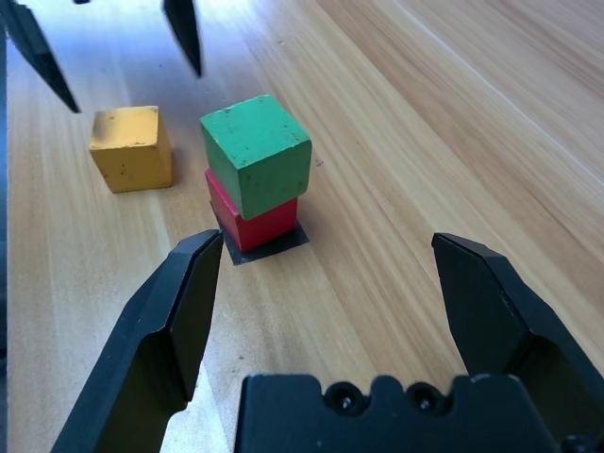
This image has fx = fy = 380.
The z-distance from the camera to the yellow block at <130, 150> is 232 mm.
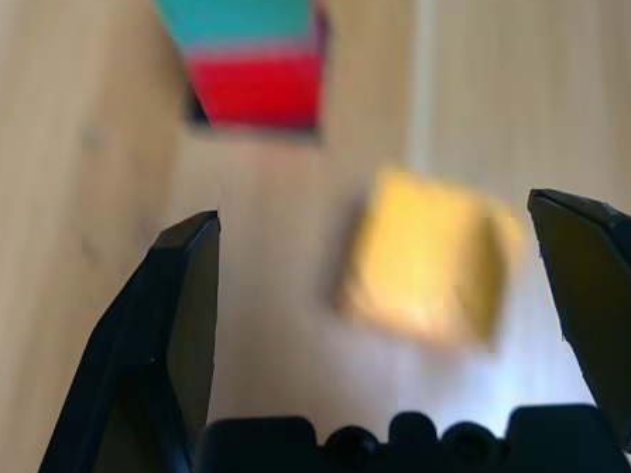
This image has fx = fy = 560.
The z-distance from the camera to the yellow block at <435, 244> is 158 mm.
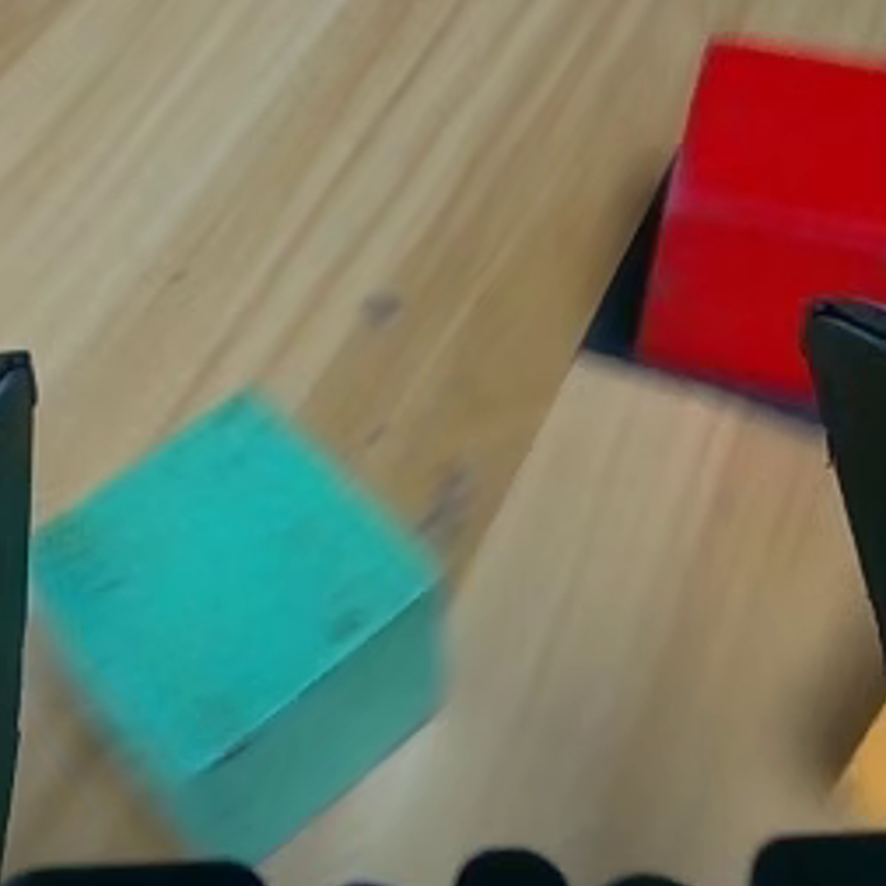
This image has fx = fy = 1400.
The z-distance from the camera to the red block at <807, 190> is 207 mm.
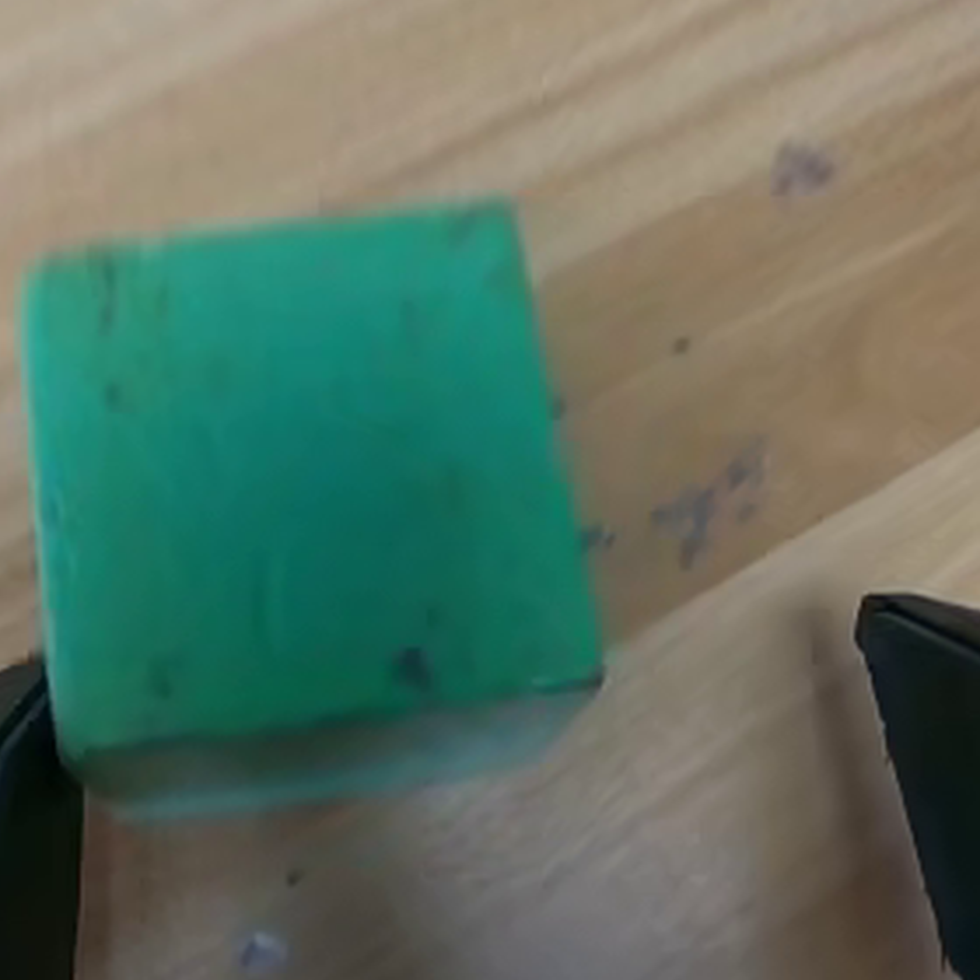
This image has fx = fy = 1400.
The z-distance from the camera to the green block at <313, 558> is 111 mm.
